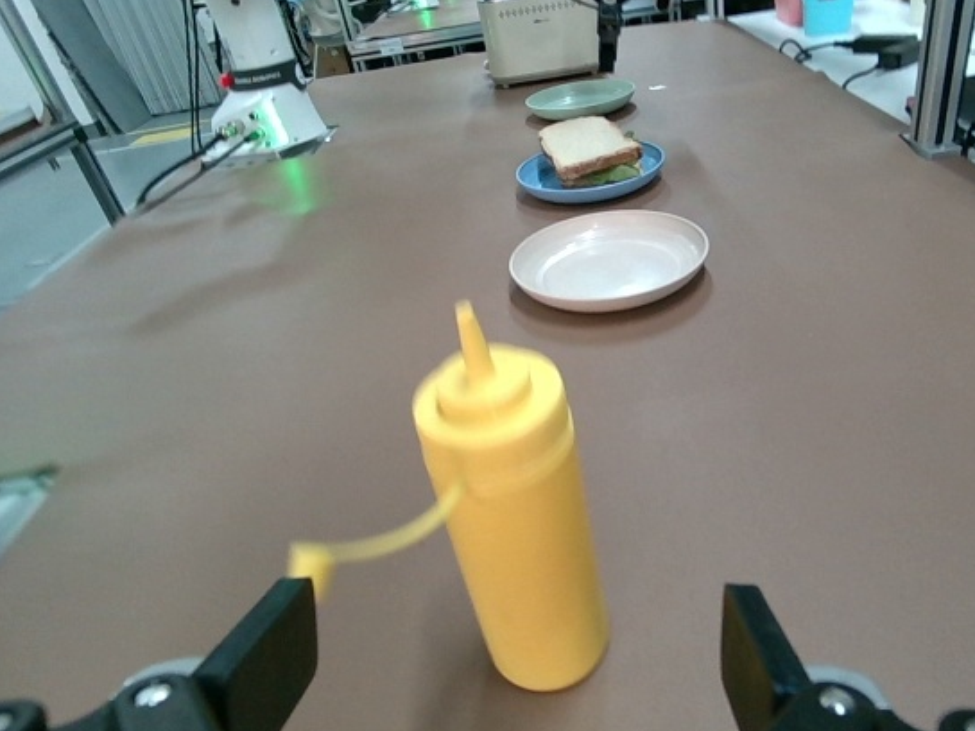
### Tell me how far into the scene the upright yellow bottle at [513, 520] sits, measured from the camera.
Roughly 25.6 centimetres

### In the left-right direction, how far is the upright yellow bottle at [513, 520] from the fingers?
0.9 centimetres left

